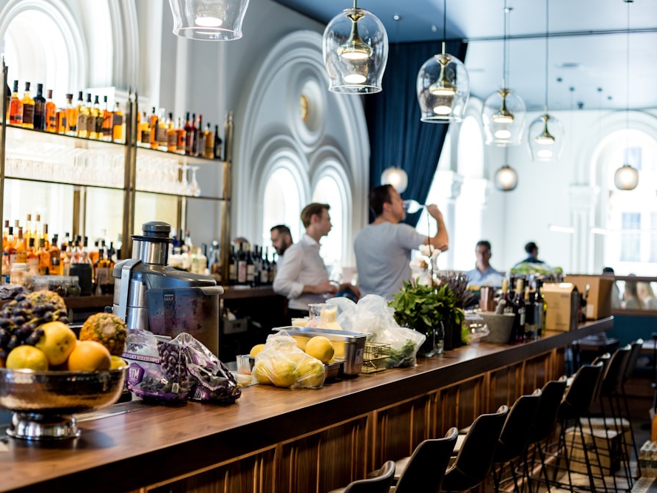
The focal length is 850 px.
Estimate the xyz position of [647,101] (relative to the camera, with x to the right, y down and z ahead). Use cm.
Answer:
(510, -231, 1351)

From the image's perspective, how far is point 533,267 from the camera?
6.56 metres

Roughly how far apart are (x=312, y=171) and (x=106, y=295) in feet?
13.6

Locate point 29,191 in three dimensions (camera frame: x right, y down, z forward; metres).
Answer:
(-2.02, -0.37, 5.70)

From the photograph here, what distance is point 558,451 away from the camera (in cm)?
526

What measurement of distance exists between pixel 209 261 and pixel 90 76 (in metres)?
1.68

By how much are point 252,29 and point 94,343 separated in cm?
633

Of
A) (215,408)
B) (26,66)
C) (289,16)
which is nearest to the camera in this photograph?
(215,408)

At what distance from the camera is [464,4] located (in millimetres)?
8082

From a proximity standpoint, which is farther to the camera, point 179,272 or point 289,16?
point 289,16

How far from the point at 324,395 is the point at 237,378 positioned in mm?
309

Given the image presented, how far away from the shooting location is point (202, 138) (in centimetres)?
638

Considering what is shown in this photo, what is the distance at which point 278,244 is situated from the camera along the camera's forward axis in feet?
24.5

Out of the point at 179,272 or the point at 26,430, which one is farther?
the point at 179,272

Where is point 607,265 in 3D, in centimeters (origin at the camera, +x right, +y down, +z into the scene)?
(493, 34, 1497)

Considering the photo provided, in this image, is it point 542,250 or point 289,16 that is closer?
point 289,16

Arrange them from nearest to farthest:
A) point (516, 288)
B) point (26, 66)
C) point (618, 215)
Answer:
point (516, 288)
point (26, 66)
point (618, 215)

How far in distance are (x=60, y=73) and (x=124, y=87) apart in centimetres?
48

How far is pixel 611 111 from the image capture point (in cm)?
1463

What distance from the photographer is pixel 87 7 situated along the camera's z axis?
6155mm

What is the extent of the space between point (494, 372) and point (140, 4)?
13.3 feet

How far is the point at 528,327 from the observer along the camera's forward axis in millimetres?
4847

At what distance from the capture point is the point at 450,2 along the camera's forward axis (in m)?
8.04
